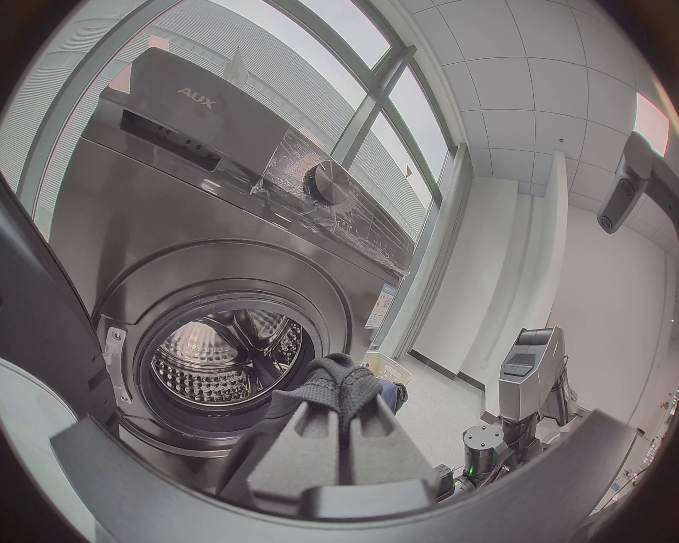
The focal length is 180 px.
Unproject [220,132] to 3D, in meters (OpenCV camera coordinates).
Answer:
(-0.115, -0.135, 0.132)

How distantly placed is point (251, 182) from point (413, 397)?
1.694 metres

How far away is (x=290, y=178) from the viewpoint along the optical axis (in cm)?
19.5

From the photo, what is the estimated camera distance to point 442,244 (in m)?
1.864

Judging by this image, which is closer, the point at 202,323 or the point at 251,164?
the point at 251,164

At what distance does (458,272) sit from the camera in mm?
2166

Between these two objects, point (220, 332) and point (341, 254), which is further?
point (220, 332)

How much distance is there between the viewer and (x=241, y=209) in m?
0.178

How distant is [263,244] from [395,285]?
314 mm

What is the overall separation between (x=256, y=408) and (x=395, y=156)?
1780 mm

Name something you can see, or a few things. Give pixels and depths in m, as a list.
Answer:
- drum [226,353]: 0.497 m

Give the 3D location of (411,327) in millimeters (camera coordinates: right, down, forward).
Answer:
(815, 636, 1932)

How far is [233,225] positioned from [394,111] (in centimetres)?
161.4

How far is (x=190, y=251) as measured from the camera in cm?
16.1

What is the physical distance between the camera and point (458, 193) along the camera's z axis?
1911 millimetres

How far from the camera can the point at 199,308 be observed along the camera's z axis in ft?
0.588

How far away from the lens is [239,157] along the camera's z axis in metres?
0.152

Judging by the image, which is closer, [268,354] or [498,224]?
[268,354]
